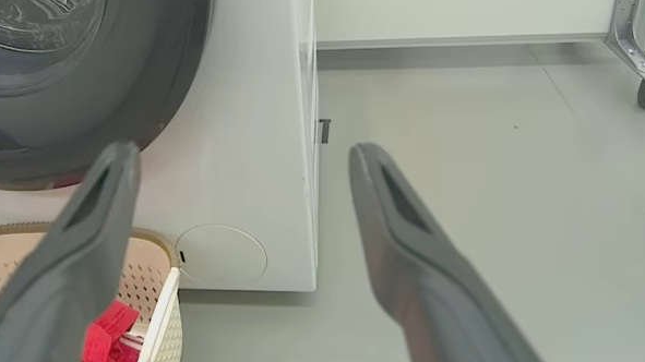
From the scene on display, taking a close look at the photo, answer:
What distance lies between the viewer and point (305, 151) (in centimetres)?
49.9

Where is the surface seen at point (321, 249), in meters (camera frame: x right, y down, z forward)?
(-0.004, 0.085, 0.708)

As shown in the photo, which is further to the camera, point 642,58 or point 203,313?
point 642,58

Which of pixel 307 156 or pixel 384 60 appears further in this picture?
pixel 384 60

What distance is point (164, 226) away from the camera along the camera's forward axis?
1.815ft

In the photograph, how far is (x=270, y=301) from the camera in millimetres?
639

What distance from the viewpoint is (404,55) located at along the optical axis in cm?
114.4

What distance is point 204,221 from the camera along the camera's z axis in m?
0.548

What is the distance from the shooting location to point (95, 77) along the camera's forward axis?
412 millimetres

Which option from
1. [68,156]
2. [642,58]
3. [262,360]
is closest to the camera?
[68,156]

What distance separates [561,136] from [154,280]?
0.660 m

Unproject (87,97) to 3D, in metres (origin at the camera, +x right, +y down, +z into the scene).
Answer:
(-0.194, -0.067, 0.419)

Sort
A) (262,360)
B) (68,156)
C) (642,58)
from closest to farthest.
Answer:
(68,156)
(262,360)
(642,58)

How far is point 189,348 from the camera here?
0.588 m

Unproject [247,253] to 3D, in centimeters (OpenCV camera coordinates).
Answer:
(-8.1, 7.7, 57.8)

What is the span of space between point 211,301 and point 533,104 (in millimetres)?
648

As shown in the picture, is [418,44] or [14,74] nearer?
[14,74]

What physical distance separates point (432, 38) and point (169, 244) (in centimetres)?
71.7

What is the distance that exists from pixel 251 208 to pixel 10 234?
0.267 metres

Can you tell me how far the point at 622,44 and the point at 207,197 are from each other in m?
0.835

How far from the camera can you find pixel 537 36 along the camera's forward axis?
40.92 inches

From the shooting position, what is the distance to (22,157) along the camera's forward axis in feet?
1.476

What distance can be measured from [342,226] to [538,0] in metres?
0.575
